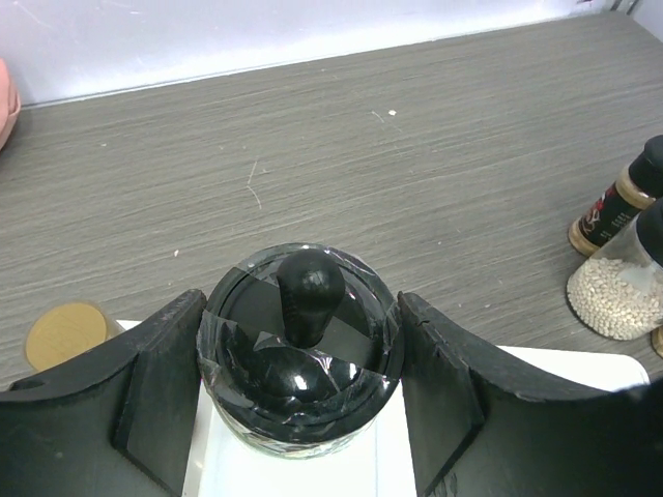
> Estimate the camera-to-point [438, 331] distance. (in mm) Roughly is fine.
~108 mm.
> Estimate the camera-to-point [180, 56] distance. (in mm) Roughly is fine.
~472 mm.
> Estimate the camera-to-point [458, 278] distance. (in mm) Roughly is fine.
~363 mm.
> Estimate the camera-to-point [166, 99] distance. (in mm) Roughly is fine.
~447 mm.
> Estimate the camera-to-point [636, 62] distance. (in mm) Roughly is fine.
~556 mm.
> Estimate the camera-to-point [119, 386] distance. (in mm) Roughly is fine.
~77 mm.
